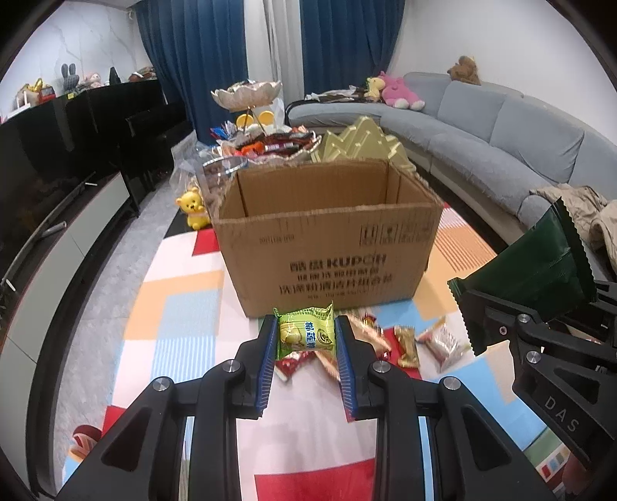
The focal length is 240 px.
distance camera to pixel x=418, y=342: 263 millimeters
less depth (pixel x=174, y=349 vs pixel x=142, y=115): pixel x=174, y=349
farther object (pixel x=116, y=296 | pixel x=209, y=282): pixel x=116, y=296
